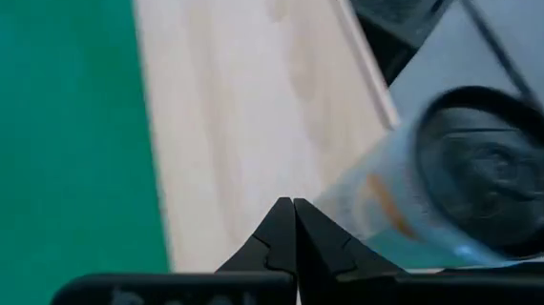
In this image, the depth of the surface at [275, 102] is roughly 26.9 cm.
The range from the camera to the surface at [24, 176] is 26.4 cm.
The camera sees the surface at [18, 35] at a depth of 31.6 cm.
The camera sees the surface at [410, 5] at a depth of 79.0 cm.
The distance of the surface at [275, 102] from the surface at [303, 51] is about 6.4 cm.
